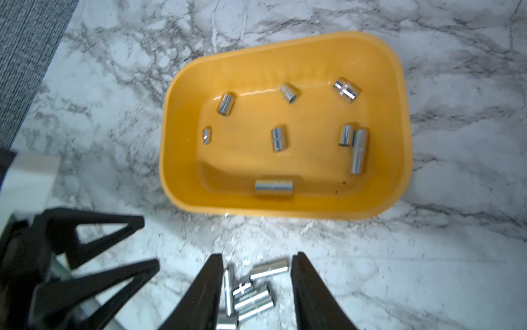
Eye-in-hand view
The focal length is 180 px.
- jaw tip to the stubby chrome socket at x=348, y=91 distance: 20 cm.
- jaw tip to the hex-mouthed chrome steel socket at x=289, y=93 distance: 20 cm.
